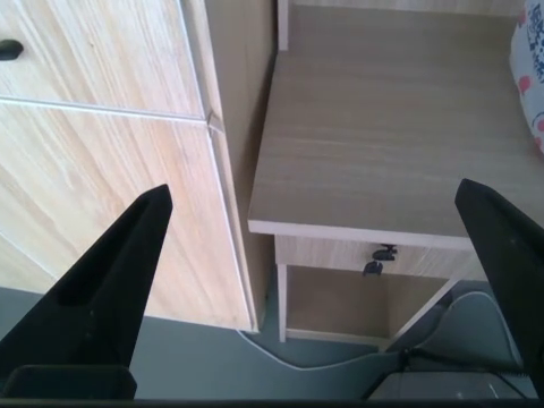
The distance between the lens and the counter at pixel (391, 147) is 49.2 centimeters.
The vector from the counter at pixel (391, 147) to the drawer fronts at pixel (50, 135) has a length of 41.3 centimeters.
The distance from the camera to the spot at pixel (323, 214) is 43.1 centimeters.
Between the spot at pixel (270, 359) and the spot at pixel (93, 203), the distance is 68.4 centimeters.
